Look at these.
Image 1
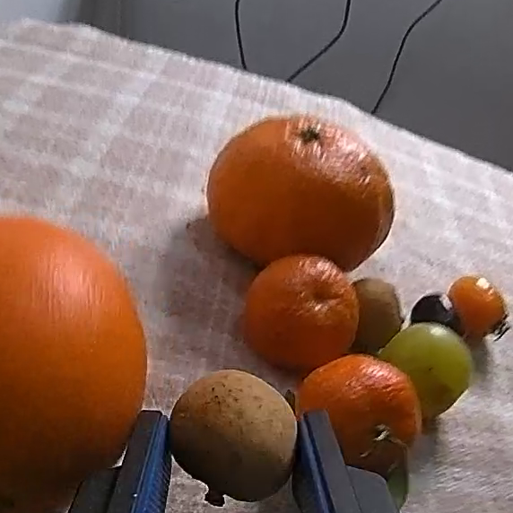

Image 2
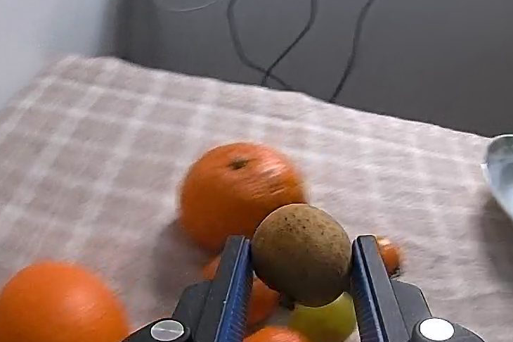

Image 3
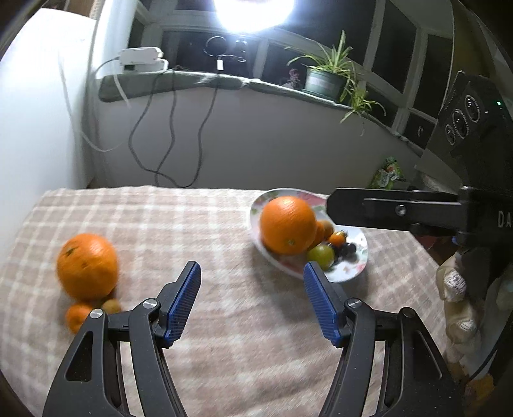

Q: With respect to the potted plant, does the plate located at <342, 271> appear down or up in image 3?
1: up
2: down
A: 2
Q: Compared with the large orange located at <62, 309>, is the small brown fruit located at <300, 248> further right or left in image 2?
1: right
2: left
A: 1
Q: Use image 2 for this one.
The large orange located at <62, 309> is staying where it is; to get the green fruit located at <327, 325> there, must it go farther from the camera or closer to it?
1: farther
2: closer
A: 2
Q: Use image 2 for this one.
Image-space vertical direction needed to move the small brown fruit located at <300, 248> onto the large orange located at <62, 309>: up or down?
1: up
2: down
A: 2
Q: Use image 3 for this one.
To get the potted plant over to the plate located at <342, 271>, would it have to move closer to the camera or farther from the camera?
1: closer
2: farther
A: 1
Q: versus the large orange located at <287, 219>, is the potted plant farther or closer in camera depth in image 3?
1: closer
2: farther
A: 2
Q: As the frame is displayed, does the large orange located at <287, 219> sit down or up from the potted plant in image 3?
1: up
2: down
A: 2
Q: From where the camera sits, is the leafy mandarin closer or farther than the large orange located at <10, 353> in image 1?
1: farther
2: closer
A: 1
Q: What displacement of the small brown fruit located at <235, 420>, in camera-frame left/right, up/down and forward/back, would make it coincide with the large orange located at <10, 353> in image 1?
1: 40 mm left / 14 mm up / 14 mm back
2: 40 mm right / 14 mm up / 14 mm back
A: 1
